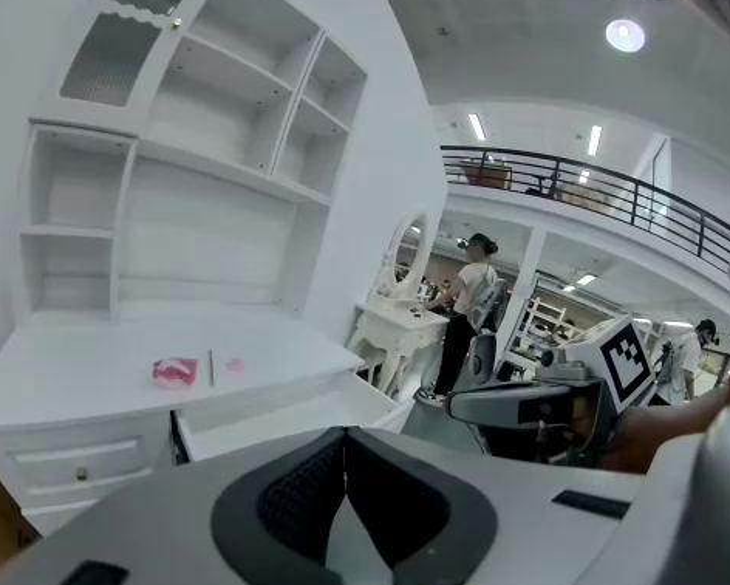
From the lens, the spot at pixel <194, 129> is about 625 millimeters away.
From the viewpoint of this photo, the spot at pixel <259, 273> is 1023 millimeters away.
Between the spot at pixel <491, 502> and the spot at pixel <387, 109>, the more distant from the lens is the spot at pixel <387, 109>.
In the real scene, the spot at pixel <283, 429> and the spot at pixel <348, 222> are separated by 1161 millimeters, point to point.
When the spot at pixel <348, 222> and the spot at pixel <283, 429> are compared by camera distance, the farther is the spot at pixel <348, 222>.
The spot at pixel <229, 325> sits 712 millimeters from the camera.
